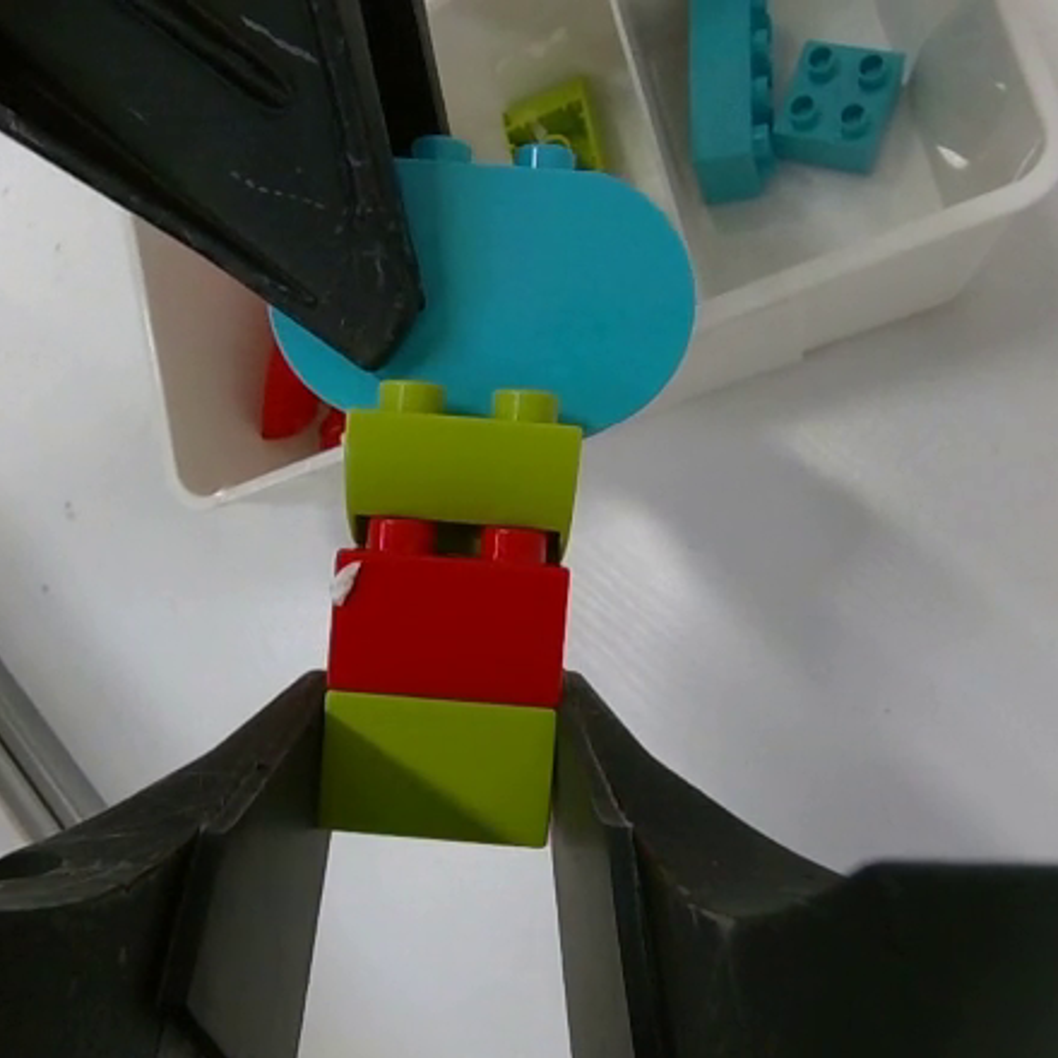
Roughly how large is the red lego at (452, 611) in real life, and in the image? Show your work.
True span ≈ 3.0 cm
Edges: (338, 602), (563, 621)
Span in the image = √((563 − 338)² + (621 − 602)²) = 226 px
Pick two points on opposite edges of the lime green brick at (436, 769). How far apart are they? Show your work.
True span ≈ 1.9 cm
Edges: (430, 838), (442, 702)
Span in the image = √((442 − 430)² + (838 − 702)²) = 137 px
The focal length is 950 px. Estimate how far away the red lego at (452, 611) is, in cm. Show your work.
Depth = focal length × true span ÷ span in the image = 950 × 3.0 ÷ 226 = 12.6 cm
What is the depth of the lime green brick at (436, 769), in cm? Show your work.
Depth = focal length × true span ÷ span in the image = 950 × 1.9 ÷ 137 = 13.2 cm
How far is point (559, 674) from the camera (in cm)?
12.6
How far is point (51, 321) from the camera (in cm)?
46.3
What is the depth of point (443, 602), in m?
0.126
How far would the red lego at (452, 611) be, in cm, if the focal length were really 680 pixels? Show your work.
Depth = focal length × true span ÷ span in the image = 680 × 3.0 ÷ 226 = 9.0 cm
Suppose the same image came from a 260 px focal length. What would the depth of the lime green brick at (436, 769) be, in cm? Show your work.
Depth = focal length × true span ÷ span in the image = 260 × 1.9 ÷ 137 = 3.6 cm
